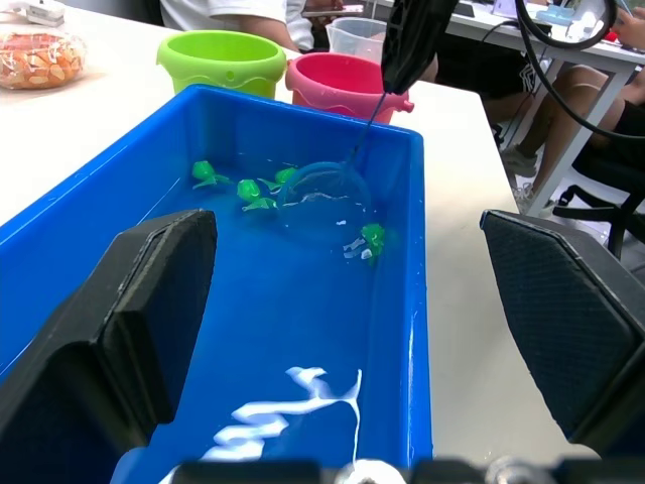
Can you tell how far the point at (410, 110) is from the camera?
Depth: 33.4 cm.
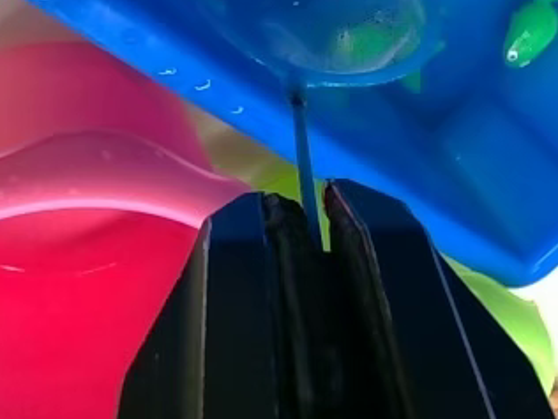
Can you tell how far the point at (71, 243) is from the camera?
Depth: 21.8 cm.
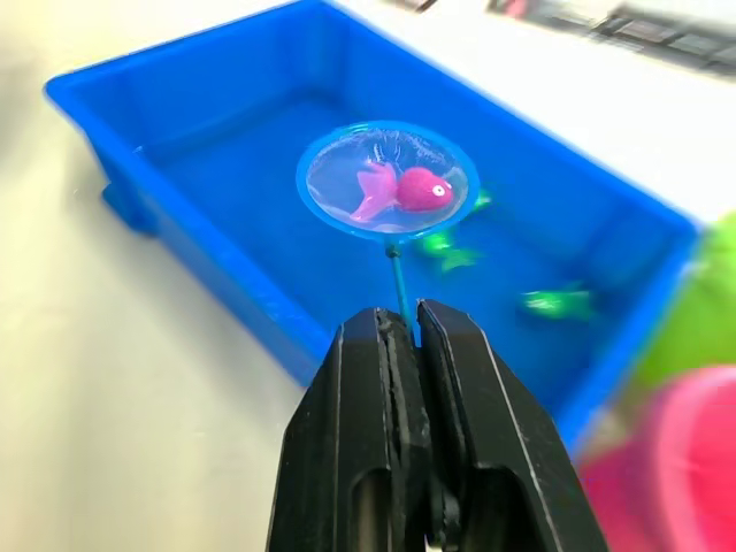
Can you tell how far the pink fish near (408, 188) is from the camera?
Depth: 20.5 cm.
